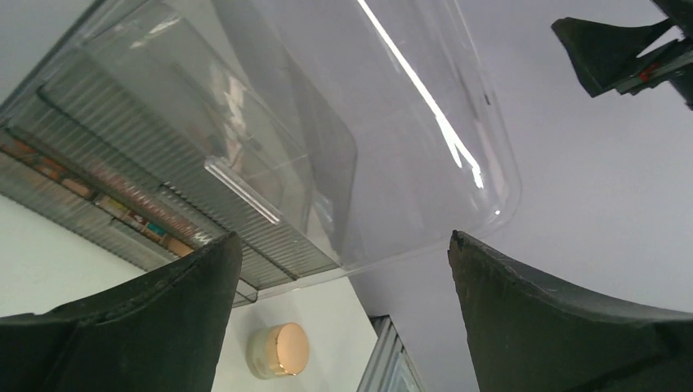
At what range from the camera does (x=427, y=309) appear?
684 mm

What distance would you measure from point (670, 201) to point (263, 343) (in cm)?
58.1

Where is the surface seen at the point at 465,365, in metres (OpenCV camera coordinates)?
(0.233, 0.335, 0.695)

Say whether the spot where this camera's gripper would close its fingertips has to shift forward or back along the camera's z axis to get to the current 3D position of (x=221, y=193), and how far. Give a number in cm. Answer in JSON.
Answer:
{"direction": "forward", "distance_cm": 10.4}

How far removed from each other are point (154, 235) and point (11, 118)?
4.57 inches

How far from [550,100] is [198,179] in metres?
0.49

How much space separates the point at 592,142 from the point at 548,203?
10.8cm

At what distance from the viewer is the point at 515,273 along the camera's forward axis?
0.311 feet

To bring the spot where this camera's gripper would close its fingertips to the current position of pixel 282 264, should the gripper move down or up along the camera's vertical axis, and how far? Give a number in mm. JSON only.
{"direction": "down", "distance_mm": 43}

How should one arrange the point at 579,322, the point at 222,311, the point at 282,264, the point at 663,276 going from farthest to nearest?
1. the point at 663,276
2. the point at 282,264
3. the point at 222,311
4. the point at 579,322

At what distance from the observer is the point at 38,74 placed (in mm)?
195

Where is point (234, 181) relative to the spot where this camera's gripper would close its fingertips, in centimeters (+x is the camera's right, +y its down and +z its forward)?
(-7.6, -2.8, 8.8)

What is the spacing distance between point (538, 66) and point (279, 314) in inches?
19.56

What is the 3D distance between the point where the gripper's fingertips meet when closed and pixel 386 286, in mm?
574

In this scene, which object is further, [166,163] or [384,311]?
[384,311]

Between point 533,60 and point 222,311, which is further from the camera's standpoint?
point 533,60

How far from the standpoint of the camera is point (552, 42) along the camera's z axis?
0.48m

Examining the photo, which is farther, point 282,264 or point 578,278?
point 578,278

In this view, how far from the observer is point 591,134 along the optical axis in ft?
1.65

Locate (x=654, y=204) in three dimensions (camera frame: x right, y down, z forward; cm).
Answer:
(43.9, 1.0, 49.9)

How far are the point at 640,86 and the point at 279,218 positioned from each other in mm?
339

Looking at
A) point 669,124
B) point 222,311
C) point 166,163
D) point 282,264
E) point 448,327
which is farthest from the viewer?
point 448,327

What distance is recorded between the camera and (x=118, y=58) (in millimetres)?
195

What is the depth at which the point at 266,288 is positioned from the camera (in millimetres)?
348

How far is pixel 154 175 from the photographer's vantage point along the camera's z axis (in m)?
0.24

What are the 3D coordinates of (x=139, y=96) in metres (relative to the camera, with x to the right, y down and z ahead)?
(-0.123, -0.059, 0.205)

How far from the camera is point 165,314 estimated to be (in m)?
0.09
